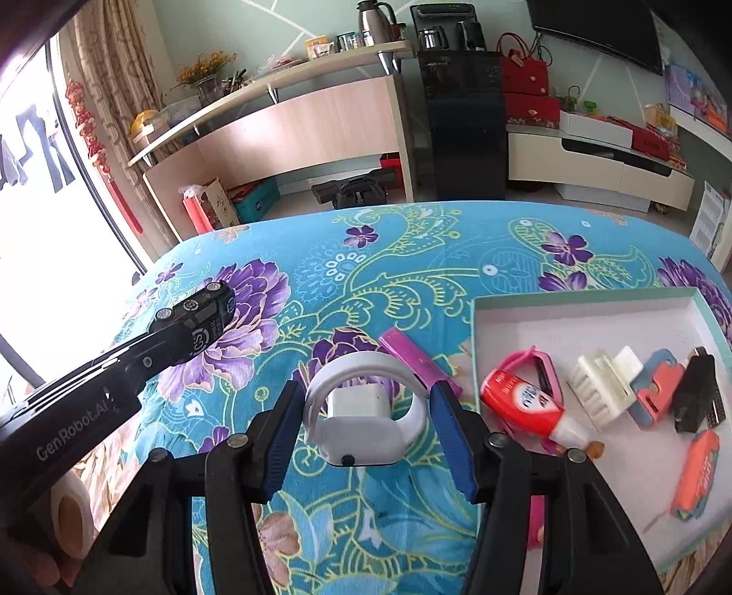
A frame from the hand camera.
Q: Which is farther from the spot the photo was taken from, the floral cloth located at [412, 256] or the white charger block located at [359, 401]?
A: the floral cloth
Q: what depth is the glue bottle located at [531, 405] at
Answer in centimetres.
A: 13.1 cm
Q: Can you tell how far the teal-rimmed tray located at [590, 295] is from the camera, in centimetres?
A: 18.2 cm
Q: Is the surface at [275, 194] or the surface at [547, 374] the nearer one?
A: the surface at [547, 374]
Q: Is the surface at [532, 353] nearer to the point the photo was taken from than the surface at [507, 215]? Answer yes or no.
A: yes
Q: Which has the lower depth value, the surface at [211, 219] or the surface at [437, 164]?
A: the surface at [437, 164]
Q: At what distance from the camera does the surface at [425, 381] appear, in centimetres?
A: 19.4 cm
